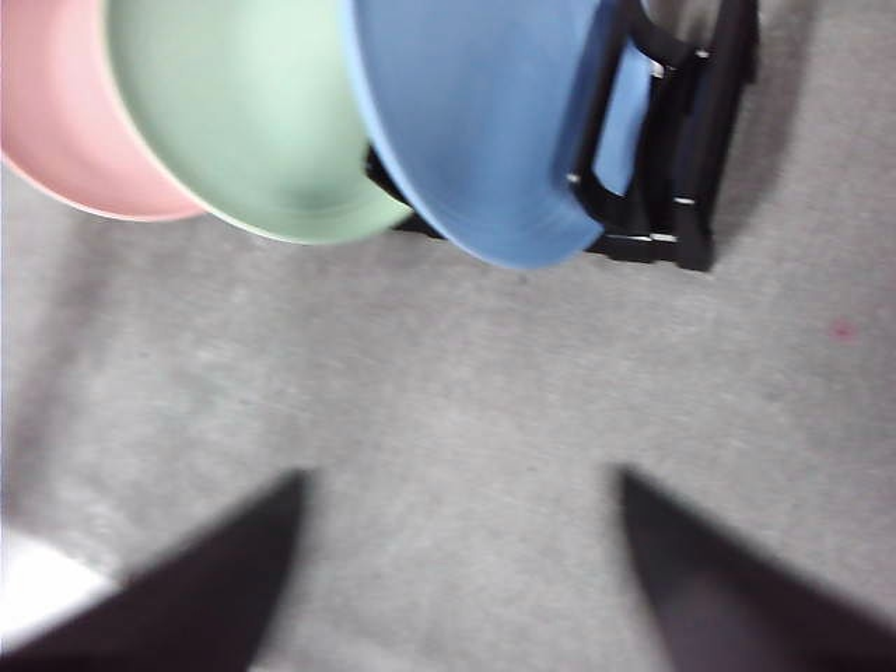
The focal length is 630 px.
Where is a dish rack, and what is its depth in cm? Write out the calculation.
Location: (661, 223)
Edges: (632, 260), (680, 40)
Span in the image = sqrt((680 - 632)^2 + (260 - 40)^2) = 225 px
True span ≈ 11.5 cm
Depth = focal length * true span / span in the image = 630 * 11.5 / 225 = 32.2 cm
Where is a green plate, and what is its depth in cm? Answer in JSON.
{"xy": [234, 90], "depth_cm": 34.6}
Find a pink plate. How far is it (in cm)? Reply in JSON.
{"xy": [70, 140], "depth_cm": 42.2}
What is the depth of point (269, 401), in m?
0.412
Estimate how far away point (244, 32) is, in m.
0.348
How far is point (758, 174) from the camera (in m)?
0.324
